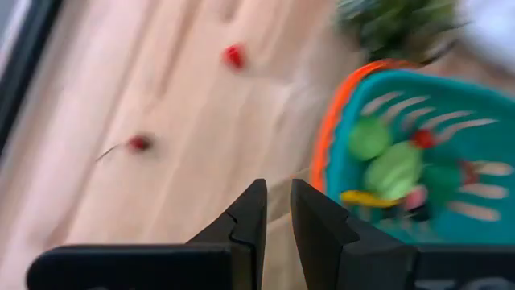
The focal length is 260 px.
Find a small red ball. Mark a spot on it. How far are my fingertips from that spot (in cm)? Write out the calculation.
Where the fingertips would meet: pixel (283, 192), depth ~ 11.0 cm
Small red ball: pixel (422, 139), depth ~ 30.8 cm
Forward = object depth - fingertip depth = 30.8 - 11.0 = 19.8 cm
Right of the fingertips ~ 18.5 cm
Down from the fingertips ~ -2.8 cm
Total distance = sqrt(forward**2 + right**2 + down**2) = sqrt(19.8**2 + 18.5**2 + (-2.8)**2) = 27.2 cm
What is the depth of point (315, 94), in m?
0.320
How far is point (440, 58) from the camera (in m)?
0.332
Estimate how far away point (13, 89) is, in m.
0.279
